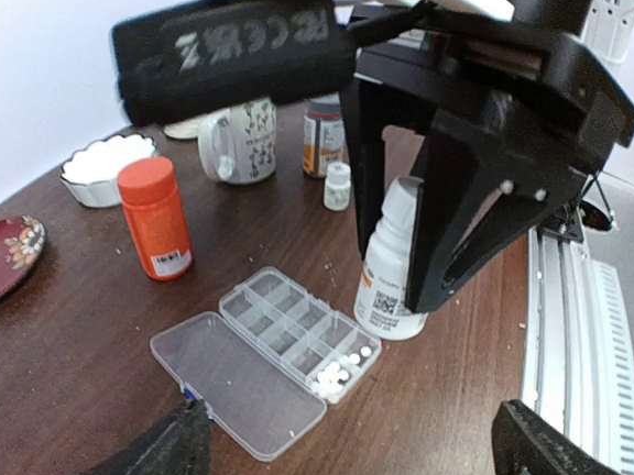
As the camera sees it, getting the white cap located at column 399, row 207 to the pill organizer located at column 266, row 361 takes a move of 8 cm left, 11 cm down and 14 cm forward.
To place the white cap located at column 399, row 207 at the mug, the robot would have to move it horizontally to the left in the image.
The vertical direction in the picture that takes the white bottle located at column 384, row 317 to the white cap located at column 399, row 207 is up.
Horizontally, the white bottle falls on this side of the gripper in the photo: right
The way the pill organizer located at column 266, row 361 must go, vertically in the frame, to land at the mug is up.
